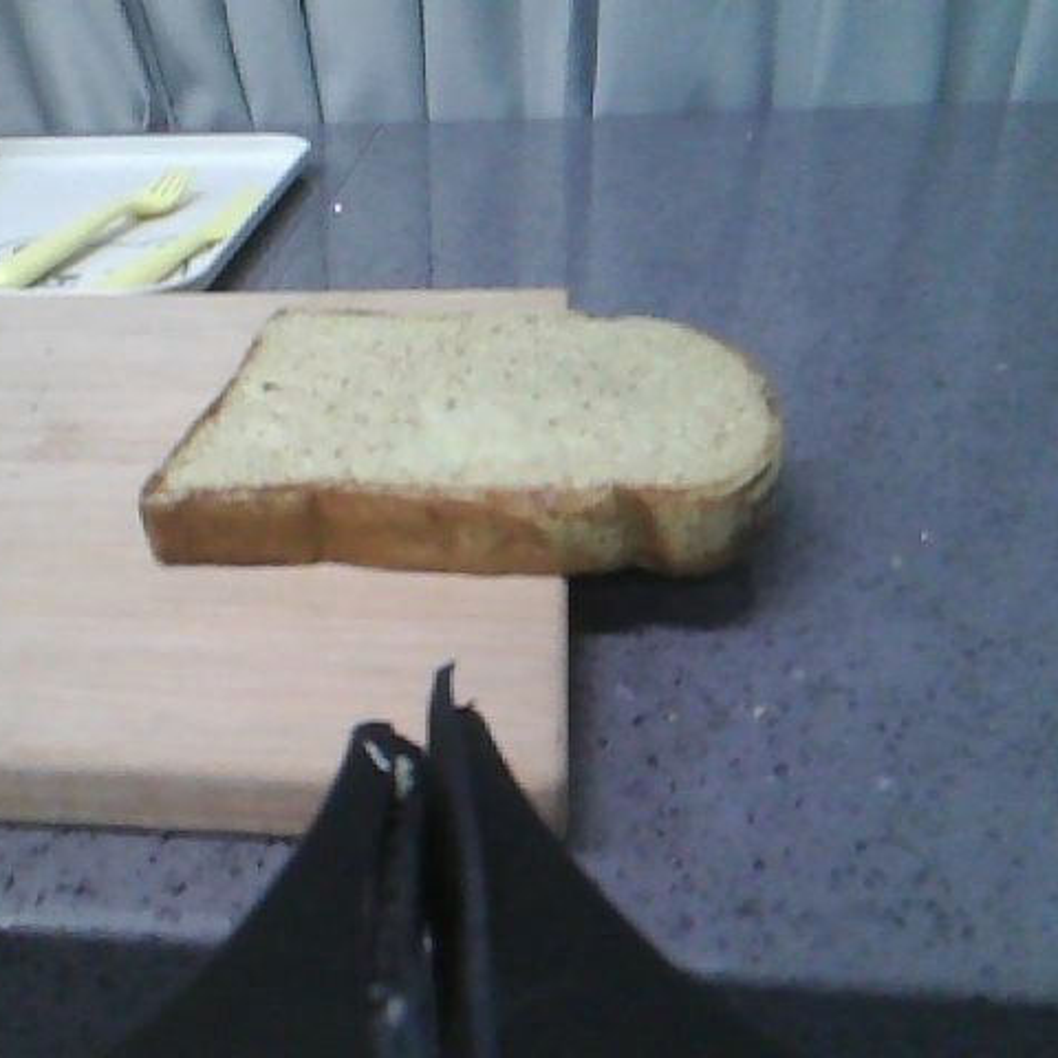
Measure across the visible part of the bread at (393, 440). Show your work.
Physical size ~ 14.0 cm
Edges: (182, 438), (781, 445)
Apparent size = sqrt((781 - 182)**2 + (445 - 438)**2) = 599 px
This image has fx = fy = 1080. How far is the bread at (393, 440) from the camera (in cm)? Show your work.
Distance from the camera = focal length * physical size / apparent size = 1080 * 14.0 / 599 = 25.2 cm
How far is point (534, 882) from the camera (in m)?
0.081
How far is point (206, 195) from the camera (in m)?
0.578
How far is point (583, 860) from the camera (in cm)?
18.9
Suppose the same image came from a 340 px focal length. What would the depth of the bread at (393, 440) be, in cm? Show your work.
Distance from the camera = focal length * physical size / apparent size = 340 * 14.0 / 599 = 7.9 cm
